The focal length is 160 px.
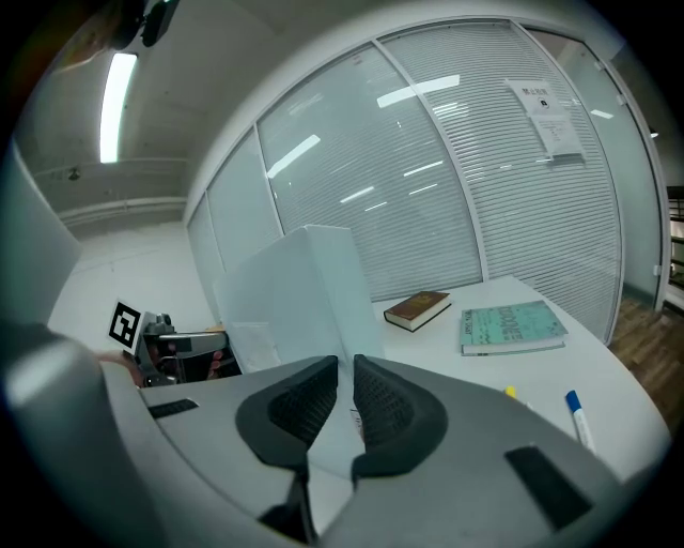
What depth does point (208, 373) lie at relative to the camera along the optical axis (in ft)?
0.65

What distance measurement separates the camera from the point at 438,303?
543mm

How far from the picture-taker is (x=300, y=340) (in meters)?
0.12

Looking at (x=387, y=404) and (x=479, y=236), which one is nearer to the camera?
(x=387, y=404)

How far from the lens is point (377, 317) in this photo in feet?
2.35

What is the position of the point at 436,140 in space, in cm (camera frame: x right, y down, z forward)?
(45.5, -65.6, 58.7)

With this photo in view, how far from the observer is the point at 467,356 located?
30.7cm

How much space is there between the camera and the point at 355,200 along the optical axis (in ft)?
2.79

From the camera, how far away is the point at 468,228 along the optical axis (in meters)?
0.64

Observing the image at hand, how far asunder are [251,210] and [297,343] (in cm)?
146.0

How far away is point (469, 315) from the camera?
402 mm

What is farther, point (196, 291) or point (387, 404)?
point (196, 291)

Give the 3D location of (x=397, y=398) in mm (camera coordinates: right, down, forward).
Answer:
(24, 55, 60)

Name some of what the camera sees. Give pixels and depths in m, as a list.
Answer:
- box [304, 288]: 0.112 m

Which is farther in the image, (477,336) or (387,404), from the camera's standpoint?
(477,336)

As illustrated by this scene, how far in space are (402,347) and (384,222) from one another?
2.024ft

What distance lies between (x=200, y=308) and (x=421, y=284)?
10.163ft

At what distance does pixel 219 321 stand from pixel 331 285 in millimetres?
2871
